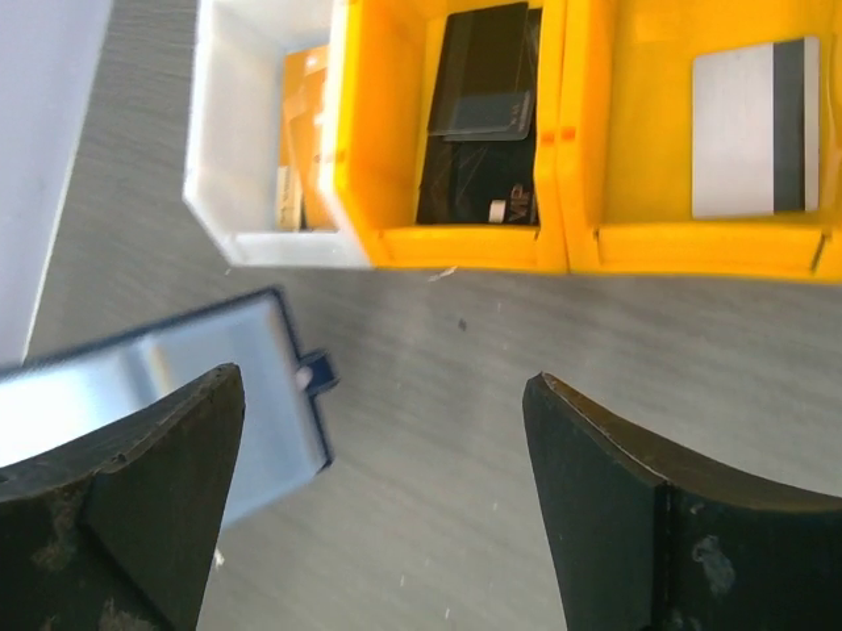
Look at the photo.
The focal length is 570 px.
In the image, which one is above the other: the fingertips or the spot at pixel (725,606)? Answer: The fingertips appear above the spot at pixel (725,606) in the image.
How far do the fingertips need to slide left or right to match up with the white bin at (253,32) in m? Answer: Roughly 0.097 meters to the left for the white bin.
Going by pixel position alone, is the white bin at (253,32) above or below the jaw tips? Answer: The white bin at (253,32) appears above the jaw tips in the photo.
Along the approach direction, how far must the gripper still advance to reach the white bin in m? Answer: Roughly 0.323 meters.
